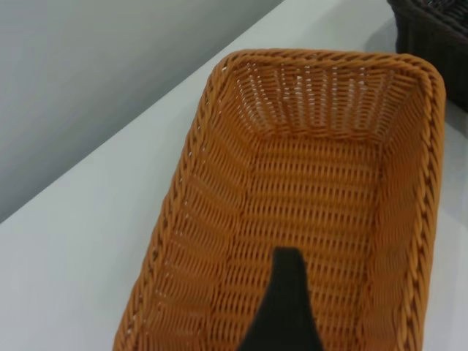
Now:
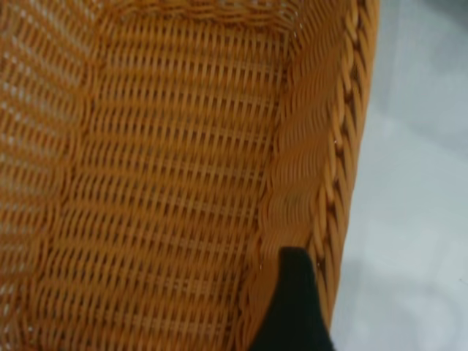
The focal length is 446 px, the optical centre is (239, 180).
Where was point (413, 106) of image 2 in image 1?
out of view
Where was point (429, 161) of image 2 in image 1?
out of view
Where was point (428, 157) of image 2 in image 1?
out of view
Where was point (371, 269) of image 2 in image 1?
[450, 325]
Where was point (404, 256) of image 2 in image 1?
out of view
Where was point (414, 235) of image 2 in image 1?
out of view
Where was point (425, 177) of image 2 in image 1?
out of view
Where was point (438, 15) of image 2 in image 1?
out of view
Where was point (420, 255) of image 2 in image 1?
out of view
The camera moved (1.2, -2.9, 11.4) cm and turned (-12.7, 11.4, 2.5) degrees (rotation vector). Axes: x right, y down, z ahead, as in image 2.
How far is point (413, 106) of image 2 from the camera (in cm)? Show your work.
Match in image 1: out of view, so can't triangulate
Depth ≈ 27.8 cm
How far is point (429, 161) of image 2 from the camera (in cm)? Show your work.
Match in image 1: out of view, so can't triangulate
Depth ≈ 27.0 cm
